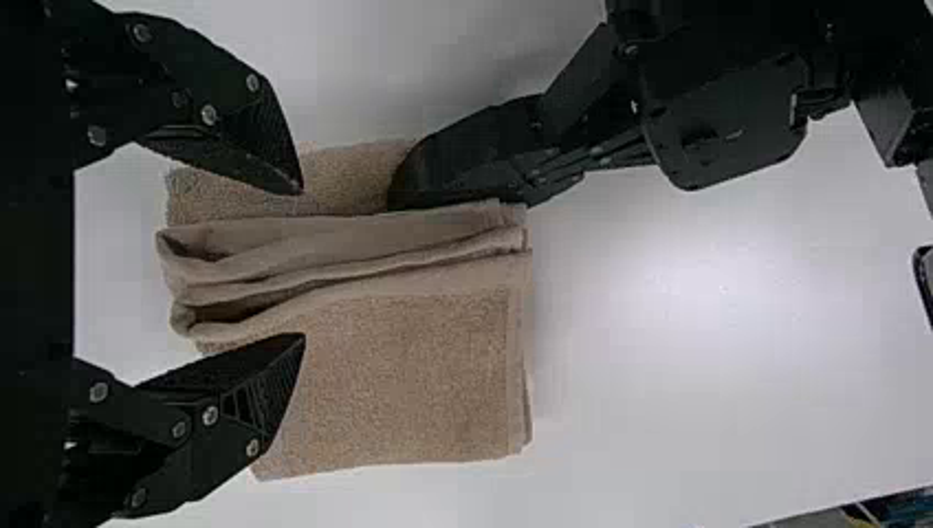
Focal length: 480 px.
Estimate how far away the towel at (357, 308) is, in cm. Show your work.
Actual size: about 17.4 cm
Opposite edges: (173, 325), (523, 293)
Apparent size = sqrt((523 - 173)^2 + (325 - 293)^2) = 351 px
Depth = focal length * actual size / apparent size = 480 * 17.4 / 351 = 23.8 cm
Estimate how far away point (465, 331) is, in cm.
26.7
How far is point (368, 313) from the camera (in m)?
0.251
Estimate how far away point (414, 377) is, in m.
0.275
